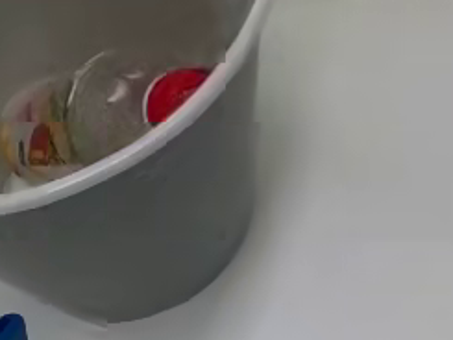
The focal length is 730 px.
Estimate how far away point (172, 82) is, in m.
0.425
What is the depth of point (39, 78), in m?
0.442
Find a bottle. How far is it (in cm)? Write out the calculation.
Location: (54, 128)
Endpoints: (4, 152), (173, 68)
Span in the image = √((173 − 4)² + (152 − 68)²) = 189 px
Physical span ≈ 11.1 cm
Depth = focal length × physical span / span in the image = 730 × 11.1 / 189 = 42.9 cm
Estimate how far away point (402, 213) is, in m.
0.460
